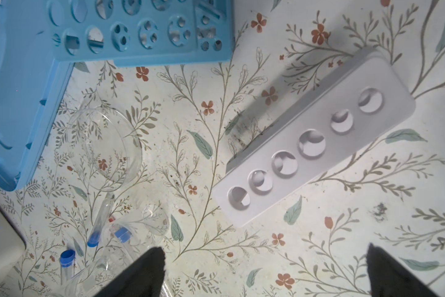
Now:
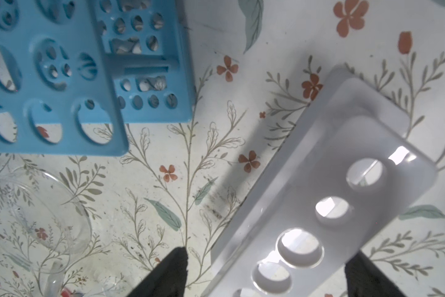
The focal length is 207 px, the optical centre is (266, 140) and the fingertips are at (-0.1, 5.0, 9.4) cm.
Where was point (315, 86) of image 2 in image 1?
[321, 33]
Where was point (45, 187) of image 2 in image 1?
[113, 123]
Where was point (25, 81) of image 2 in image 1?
[142, 7]
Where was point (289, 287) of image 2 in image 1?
[295, 174]
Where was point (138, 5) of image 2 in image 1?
out of view
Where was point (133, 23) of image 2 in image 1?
out of view
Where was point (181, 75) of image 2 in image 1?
[226, 26]
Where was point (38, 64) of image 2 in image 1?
out of view
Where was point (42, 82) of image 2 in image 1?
[152, 6]
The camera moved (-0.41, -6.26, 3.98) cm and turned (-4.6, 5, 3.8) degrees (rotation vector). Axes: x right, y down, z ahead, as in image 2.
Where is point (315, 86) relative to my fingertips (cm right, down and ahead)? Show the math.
In image 1: (321, 33)
Lens distortion: small, but non-square pixels can throw off triangulation
Depth by eye: about 11.3 cm
Right of the camera = (x - centre x) * depth / focal length = (315 - 266) * 11.3 / 207 = 2.7 cm
Down from the camera = (y - centre y) * depth / focal length = (86 - 140) * 11.3 / 207 = -2.9 cm
Offset = (right, down, depth) - fingertips = (2.7, -2.9, 11.3) - (-0.1, 5.0, 9.4) = (2.8, -7.9, 1.9) cm
Would closing now pinch that exact spot? no
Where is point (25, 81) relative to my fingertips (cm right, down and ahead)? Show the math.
In image 1: (142, 7)
Lens distortion: small, but non-square pixels can throw off triangulation
Depth by eye: about 7.7 cm
Right of the camera = (x - centre x) * depth / focal length = (25 - 266) * 7.7 / 207 = -9.0 cm
Down from the camera = (y - centre y) * depth / focal length = (81 - 140) * 7.7 / 207 = -2.2 cm
Offset = (right, down, depth) - fingertips = (-9.0, -2.2, 7.7) - (-0.1, 5.0, 9.4) = (-8.9, -7.2, -1.7) cm
Would closing now pinch that exact spot? no
